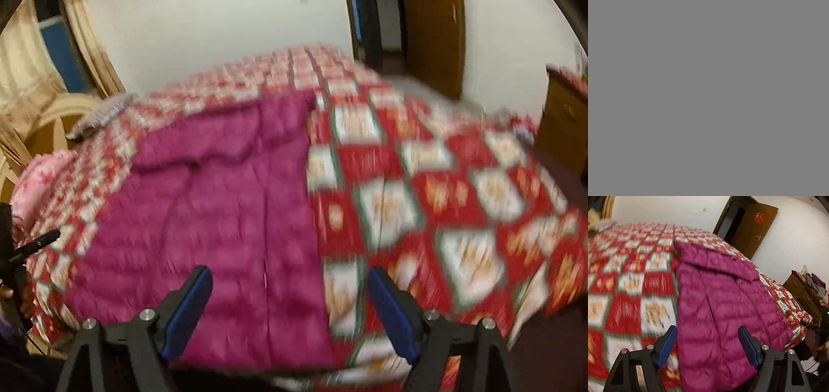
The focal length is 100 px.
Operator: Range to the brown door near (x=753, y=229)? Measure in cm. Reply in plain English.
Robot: Around 198.9 cm.
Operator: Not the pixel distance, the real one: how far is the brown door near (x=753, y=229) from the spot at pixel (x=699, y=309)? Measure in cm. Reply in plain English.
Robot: About 274.3 cm.
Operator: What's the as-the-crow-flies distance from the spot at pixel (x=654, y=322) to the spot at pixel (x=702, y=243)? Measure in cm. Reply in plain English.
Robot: I'd say 64.2 cm.
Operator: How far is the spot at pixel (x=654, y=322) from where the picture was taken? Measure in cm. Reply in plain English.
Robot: I'd estimate 15.8 cm.
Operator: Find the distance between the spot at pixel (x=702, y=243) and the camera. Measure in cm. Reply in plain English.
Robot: About 64.6 cm.
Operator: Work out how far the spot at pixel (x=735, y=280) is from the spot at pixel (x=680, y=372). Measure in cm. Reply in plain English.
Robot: approx 34.3 cm
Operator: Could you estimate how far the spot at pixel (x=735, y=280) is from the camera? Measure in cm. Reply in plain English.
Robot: 36.9 cm, roughly.
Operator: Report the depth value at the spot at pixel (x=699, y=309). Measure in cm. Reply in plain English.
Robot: Maybe 20.7 cm.
